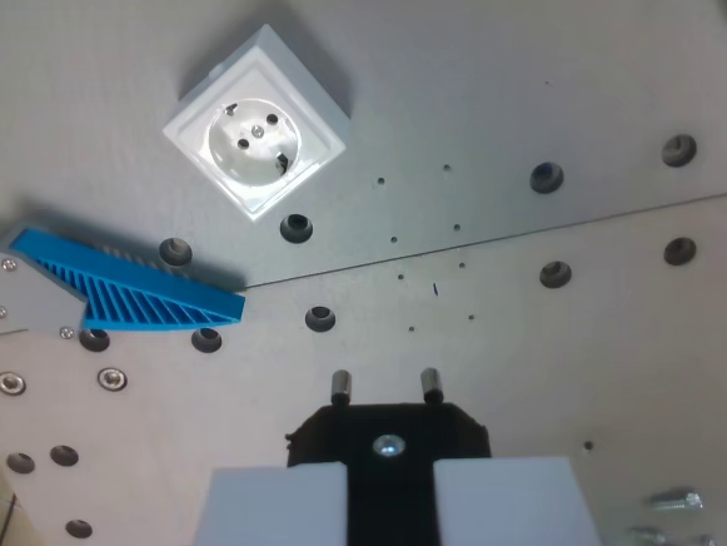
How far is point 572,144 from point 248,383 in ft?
0.766

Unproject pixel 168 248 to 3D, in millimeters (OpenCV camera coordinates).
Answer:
(-108, -13, 431)

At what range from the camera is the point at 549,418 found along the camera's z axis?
492 mm

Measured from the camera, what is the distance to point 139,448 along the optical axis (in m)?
0.498

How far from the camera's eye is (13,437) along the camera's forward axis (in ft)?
1.617

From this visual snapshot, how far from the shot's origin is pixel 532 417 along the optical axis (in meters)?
0.492

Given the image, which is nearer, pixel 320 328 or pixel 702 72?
pixel 702 72

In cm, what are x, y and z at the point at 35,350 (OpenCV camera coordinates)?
(-19.2, 4.5, 46.1)

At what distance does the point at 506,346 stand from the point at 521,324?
0.055 feet

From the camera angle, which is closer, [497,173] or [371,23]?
[371,23]

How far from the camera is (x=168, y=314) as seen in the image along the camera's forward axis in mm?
417

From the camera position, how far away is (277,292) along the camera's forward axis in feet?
1.456

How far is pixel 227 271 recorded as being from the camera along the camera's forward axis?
43.7cm

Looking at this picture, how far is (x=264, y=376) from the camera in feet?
1.548

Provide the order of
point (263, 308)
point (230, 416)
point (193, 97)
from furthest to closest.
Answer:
point (230, 416) > point (263, 308) > point (193, 97)

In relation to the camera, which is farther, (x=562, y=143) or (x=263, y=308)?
(x=263, y=308)

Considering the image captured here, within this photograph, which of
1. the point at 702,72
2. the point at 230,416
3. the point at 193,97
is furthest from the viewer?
the point at 230,416

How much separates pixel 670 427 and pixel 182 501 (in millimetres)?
321

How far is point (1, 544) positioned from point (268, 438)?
65.21 inches

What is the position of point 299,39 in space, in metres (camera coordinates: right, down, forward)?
(-0.031, -0.111, 0.377)

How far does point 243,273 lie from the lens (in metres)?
0.438

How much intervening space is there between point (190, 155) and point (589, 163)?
20.5cm

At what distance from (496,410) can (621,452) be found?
0.092 meters
